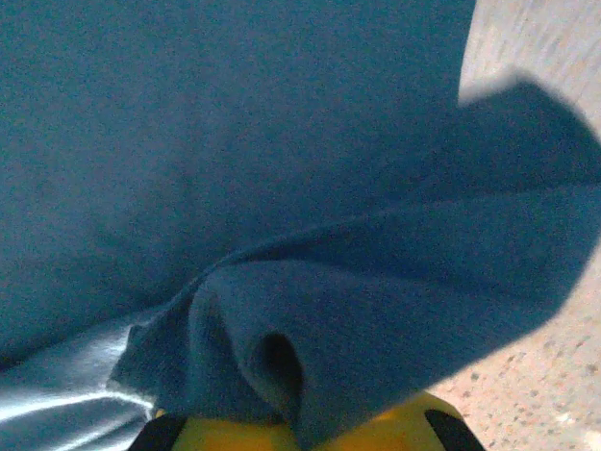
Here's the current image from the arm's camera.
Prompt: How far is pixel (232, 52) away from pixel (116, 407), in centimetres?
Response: 18 centimetres

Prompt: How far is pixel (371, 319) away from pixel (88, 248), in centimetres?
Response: 15 centimetres

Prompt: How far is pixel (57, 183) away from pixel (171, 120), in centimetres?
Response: 7 centimetres

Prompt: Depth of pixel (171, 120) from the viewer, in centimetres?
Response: 17 centimetres

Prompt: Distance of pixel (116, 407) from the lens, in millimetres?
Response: 190 millimetres

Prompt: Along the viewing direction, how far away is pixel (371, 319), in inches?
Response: 4 inches

